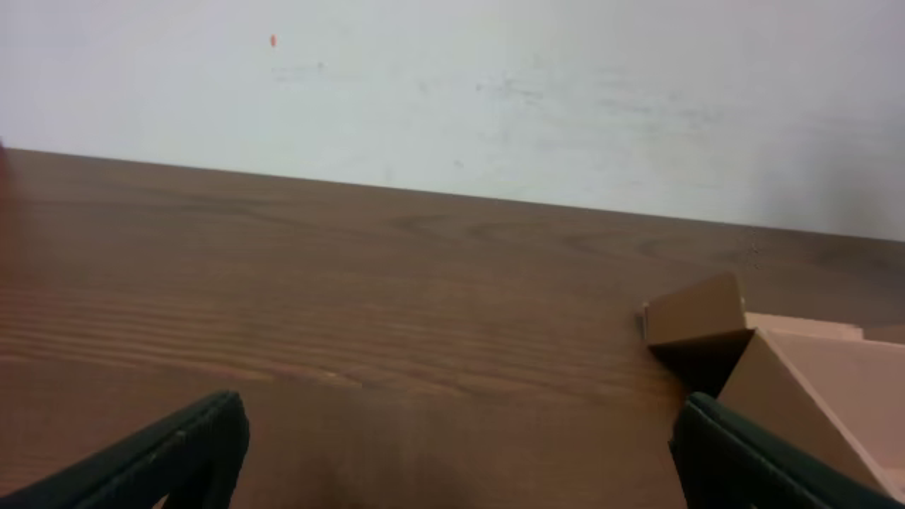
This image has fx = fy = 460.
How far should you strafe to line up with the box located at <789, 376>? Reply in plain English.
Estimate: 16.5 cm to the right.
What's the approach-axis offset to the box located at <789, 376> from the fingertips? Reply in plain English.
Close to 10.5 cm.
